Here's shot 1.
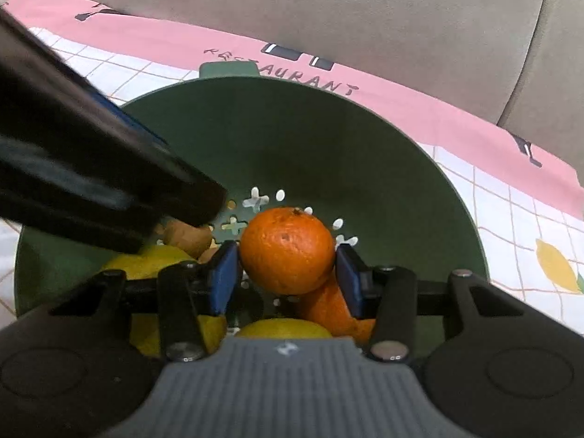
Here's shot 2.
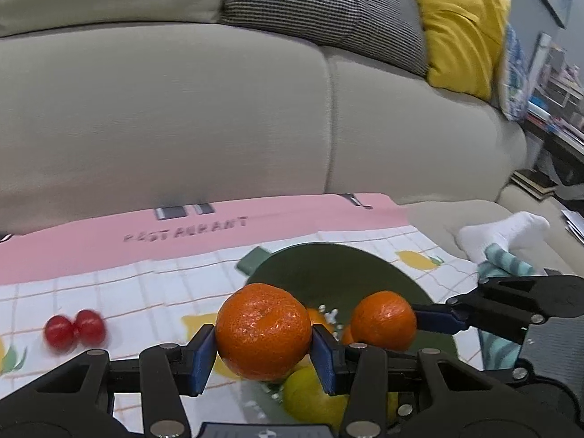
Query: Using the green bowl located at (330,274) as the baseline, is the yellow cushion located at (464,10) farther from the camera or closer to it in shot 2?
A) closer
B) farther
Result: B)
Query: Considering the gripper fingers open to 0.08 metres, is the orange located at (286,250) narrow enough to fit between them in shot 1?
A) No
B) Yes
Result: B)
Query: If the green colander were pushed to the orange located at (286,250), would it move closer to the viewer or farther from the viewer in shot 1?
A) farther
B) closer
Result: B)
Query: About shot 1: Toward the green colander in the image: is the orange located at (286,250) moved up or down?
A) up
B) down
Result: A)
